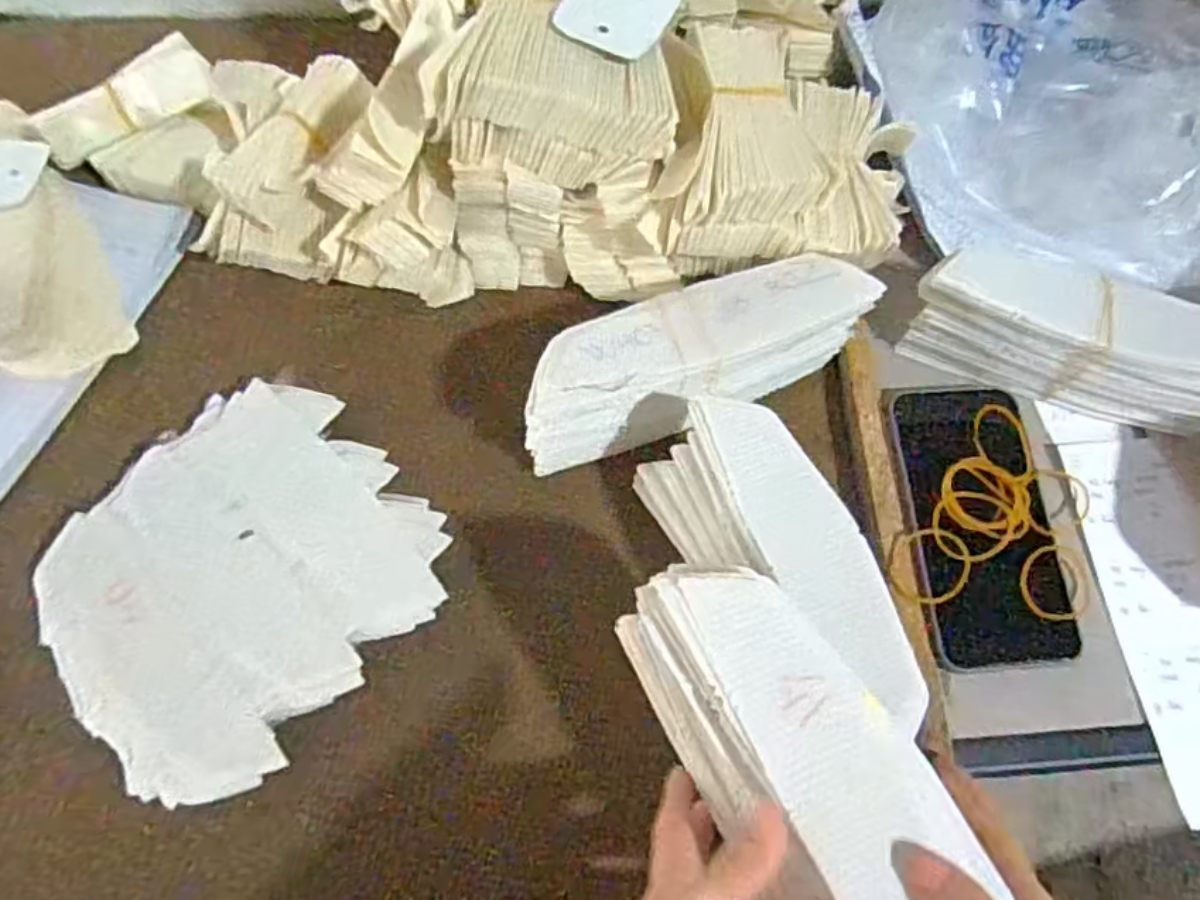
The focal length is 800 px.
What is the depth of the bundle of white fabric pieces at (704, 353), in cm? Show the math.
Endpoints: (524, 414), (884, 289)
True span ≈ 21.7 cm
Apparent span = √((884 − 524)² + (414 − 289)²) = 381 px
Distance from the camera = focal length × true span / apparent span = 800 × 21.7 / 381 = 45.6 cm
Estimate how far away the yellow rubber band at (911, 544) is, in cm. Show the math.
Endpoints: (888, 568), (973, 567)
True span ≈ 4.6 cm
Apparent span = √((973 − 888)² + (568 − 567)²) = 85 px
Distance from the camera = focal length × true span / apparent span = 800 × 4.6 / 85 = 43.3 cm
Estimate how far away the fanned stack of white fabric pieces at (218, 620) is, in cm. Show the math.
Endpoints: (82, 727), (384, 455)
True span ≈ 21.6 cm
Apparent span = √((384 − 82)² + (727 − 455)²) = 406 px
Distance from the camera = focal length × true span / apparent span = 800 × 21.6 / 406 = 42.6 cm
